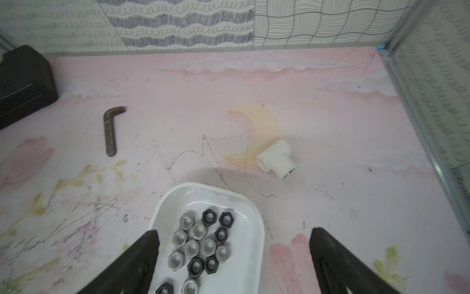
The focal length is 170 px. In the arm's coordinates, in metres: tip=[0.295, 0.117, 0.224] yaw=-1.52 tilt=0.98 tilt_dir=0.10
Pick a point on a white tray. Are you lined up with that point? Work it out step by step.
White tray: at (235, 278)
Spot straight below the gripper: (241, 243)
Offset right in the picture ~ -0.009 m
Offset up in the picture ~ -0.045 m
Picture right, in the arm's axes = (cos(yaw), sin(yaw)) = (cos(-1.52), sin(-1.52)) = (0.051, -0.999)
Picture up, in the arm's axes = (-sin(yaw), cos(yaw)) = (0.999, 0.051)
Move = offset right * picture right + offset up * picture up = -0.009 * (0.051, -0.999) + (-0.045) * (0.999, 0.051) = (-0.045, 0.007) m
Target = tip + move = (0.295, 0.117) + (-0.045, 0.007) = (0.250, 0.124) m
Distance to move = sqrt((-0.045)**2 + 0.007**2) = 0.046 m
Lined up (within 0.02 m)? 0.046 >= 0.02, so no
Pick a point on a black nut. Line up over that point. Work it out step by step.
Black nut: at (226, 219)
Spot straight below the gripper: (241, 243)
Offset right in the picture ~ -0.026 m
Offset up in the picture ~ 0.034 m
Picture right, in the arm's axes = (cos(yaw), sin(yaw)) = (cos(-1.52), sin(-1.52)) = (0.051, -0.999)
Picture up, in the arm's axes = (-sin(yaw), cos(yaw)) = (0.999, 0.051)
Move = offset right * picture right + offset up * picture up = -0.026 * (0.051, -0.999) + 0.034 * (0.999, 0.051) = (0.033, 0.028) m
Target = tip + move = (0.295, 0.117) + (0.033, 0.028) = (0.328, 0.145) m
Distance to move = sqrt(0.033**2 + 0.028**2) = 0.043 m
Lined up to begin with (within 0.02 m)? 0.043 >= 0.02, so no
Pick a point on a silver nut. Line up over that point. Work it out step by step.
Silver nut: at (177, 257)
Spot straight below the gripper: (241, 243)
Offset right in the picture ~ -0.108 m
Offset up in the picture ~ -0.021 m
Picture right, in the arm's axes = (cos(yaw), sin(yaw)) = (cos(-1.52), sin(-1.52)) = (0.051, -0.999)
Picture up, in the arm's axes = (-sin(yaw), cos(yaw)) = (0.999, 0.051)
Move = offset right * picture right + offset up * picture up = -0.108 * (0.051, -0.999) + (-0.021) * (0.999, 0.051) = (-0.026, 0.107) m
Target = tip + move = (0.295, 0.117) + (-0.026, 0.107) = (0.269, 0.224) m
Distance to move = sqrt((-0.026)**2 + 0.107**2) = 0.110 m
Lined up to begin with (within 0.02 m)? 0.110 >= 0.02, so no
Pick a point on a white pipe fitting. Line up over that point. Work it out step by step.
White pipe fitting: at (276, 158)
Spot straight below the gripper: (241, 243)
Offset right in the picture ~ 0.076 m
Offset up in the picture ~ 0.143 m
Picture right, in the arm's axes = (cos(yaw), sin(yaw)) = (cos(-1.52), sin(-1.52)) = (0.051, -0.999)
Picture up, in the arm's axes = (-sin(yaw), cos(yaw)) = (0.999, 0.051)
Move = offset right * picture right + offset up * picture up = 0.076 * (0.051, -0.999) + 0.143 * (0.999, 0.051) = (0.147, -0.069) m
Target = tip + move = (0.295, 0.117) + (0.147, -0.069) = (0.442, 0.048) m
Distance to move = sqrt(0.147**2 + (-0.069)**2) = 0.162 m
Lined up to begin with (within 0.02 m)? 0.162 >= 0.02, so no
